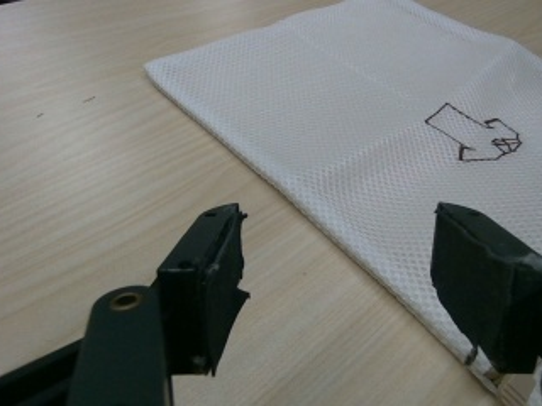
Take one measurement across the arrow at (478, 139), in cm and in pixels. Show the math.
Physical size ≈ 6.7 cm
Endpoints: (425, 123), (514, 150)
Size in the image = √((514 − 425)² + (150 − 123)²) = 93 px
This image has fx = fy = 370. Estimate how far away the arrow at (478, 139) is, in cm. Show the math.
Depth = focal length × physical size ÷ size in the image = 370 × 6.7 ÷ 93 = 26.7 cm
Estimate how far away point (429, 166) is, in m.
0.249
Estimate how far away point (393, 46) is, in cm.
35.9
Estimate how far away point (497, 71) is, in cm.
34.0
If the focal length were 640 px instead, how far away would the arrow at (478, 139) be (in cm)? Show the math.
Depth = focal length × physical size ÷ size in the image = 640 × 6.7 ÷ 93 = 46.1 cm
